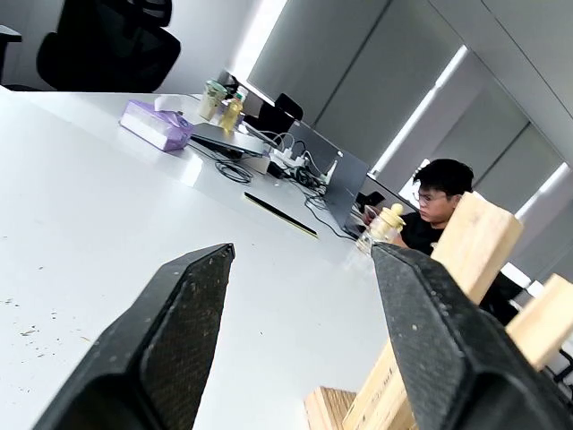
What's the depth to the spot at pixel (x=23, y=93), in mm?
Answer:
Around 407 mm.
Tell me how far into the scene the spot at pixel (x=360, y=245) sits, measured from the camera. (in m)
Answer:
Around 0.875 m.
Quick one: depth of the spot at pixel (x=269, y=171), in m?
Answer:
Around 1.009 m.
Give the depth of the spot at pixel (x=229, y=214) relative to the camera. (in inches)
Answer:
Around 19.6 in.
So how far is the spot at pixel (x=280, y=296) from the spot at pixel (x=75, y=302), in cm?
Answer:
Around 22.8 cm.
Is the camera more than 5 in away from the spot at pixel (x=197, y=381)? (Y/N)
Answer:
N.
